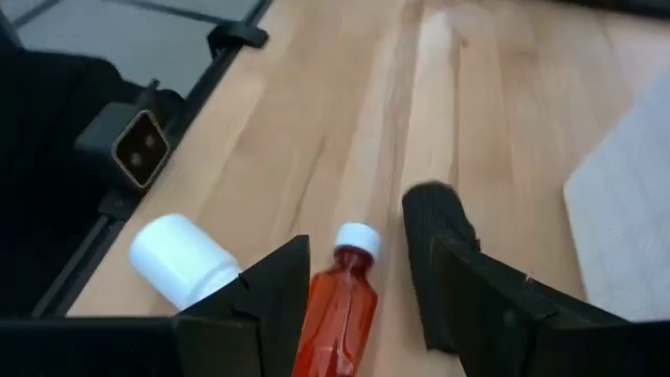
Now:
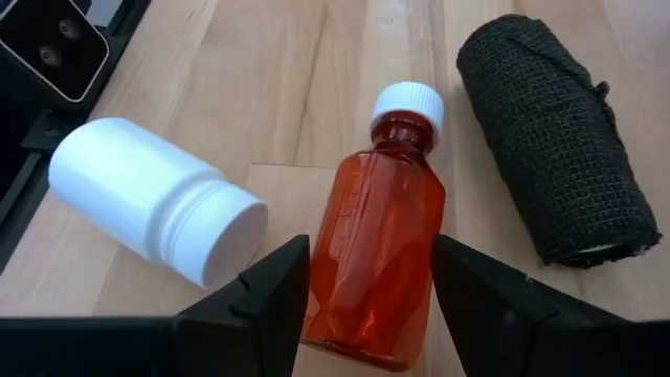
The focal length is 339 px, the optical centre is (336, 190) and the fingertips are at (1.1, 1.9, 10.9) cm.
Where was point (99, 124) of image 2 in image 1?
[168, 220]
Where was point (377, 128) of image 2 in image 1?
[337, 252]
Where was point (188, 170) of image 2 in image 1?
[218, 259]
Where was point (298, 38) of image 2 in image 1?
[301, 158]
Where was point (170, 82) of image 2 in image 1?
[207, 176]
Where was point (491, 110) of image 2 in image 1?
[413, 242]
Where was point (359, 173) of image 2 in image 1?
[322, 284]
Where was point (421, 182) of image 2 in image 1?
[360, 292]
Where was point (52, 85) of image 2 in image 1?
[132, 178]
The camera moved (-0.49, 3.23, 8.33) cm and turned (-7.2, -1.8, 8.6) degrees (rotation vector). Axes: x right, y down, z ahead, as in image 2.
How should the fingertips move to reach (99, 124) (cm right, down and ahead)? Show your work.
Same point in image 1: (168, 220)
Lens distortion: small
Corrected for the turn = (168, 220) rotated by (7.2, 1.8, -8.6) degrees = (185, 201)
Disparity in x = 185 - 99 = 86 px
Pixels from centre = 185 - 336 = -151 px
Depth = (focal length * move right - pixels from centre * move ahead) / disparity = (339 * (-0.49) - (-151) * 8.33) / 86 = (-166.11 - (-1257.83)) / 86 = 1091.72 / 86 = 12.7 cm
Right of the camera = (x - centre x) * depth / focal length = (99 - 336) * 12.7 / 339 = -8.9 cm
Down from the camera = (y - centre y) * depth / focal length = (124 - 190) * 12.7 / 339 = -2.5 cm
From the fingertips = (right, down, depth) - fingertips = (-8.9, -2.5, 12.7) - (1.1, 1.9, 10.9) = (-10.0, -4.4, 1.8) cm
Would closing now pinch that exact spot? no
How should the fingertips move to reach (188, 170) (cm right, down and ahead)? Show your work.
Same point in image 1: (218, 259)
Lens distortion: small
Corrected for the turn = (218, 259) rotated by (7.2, 1.8, -8.6) degrees = (240, 231)
Disparity in y = 231 - 170 = 61 px
Pixels from centre = 231 - 190 = 41 px
Depth = (focal length * move down - pixels from centre * move ahead) / disparity = (339 * 3.23 - 41 * 8.33) / 61 = (1094.97 - 341.53) / 61 = 753.44 / 61 = 12.4 cm
Right of the camera = (x - centre x) * depth / focal length = (188 - 336) * 12.4 / 339 = -5.4 cm
Down from the camera = (y - centre y) * depth / focal length = (170 - 190) * 12.4 / 339 = -0.7 cm
From the fingertips = (right, down, depth) - fingertips = (-5.4, -0.7, 12.4) - (1.1, 1.9, 10.9) = (-6.5, -2.6, 1.5) cm
Would closing now pinch that exact spot? no
